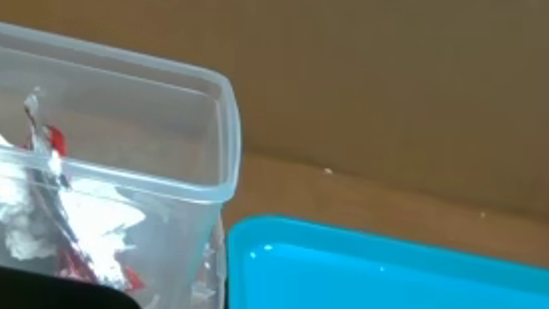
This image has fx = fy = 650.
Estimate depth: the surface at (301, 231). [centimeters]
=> approximately 48.3 cm
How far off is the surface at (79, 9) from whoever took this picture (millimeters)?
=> approximately 570 mm
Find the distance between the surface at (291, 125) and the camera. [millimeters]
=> approximately 621 mm
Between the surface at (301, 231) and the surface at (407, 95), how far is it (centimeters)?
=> approximately 19.4 cm
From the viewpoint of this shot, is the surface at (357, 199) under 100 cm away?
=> yes
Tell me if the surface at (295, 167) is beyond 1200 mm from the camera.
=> no
